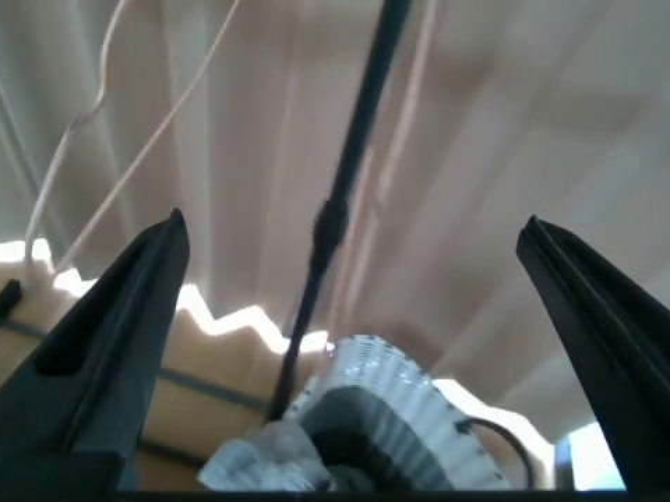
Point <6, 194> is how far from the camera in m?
approximately 0.951 m
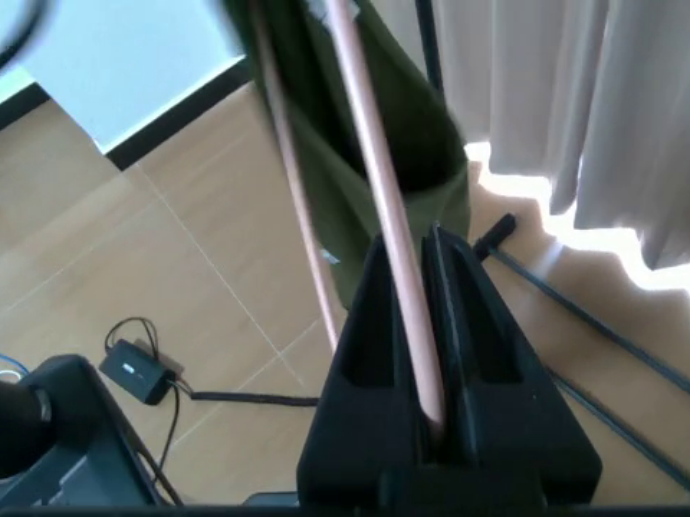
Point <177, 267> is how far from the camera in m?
approximately 1.462 m
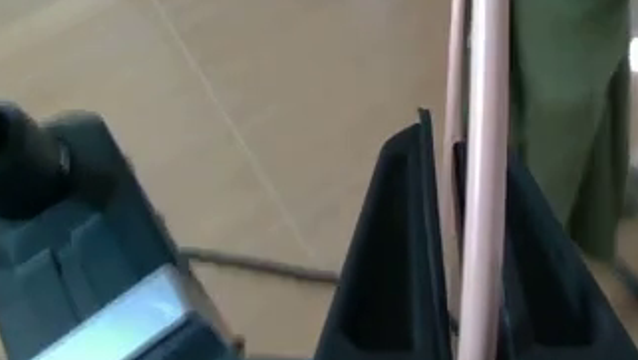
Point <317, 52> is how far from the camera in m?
approximately 1.493 m
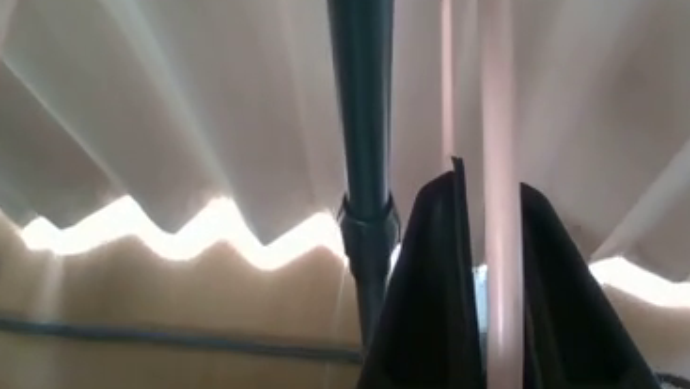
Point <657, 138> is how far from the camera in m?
approximately 0.780 m
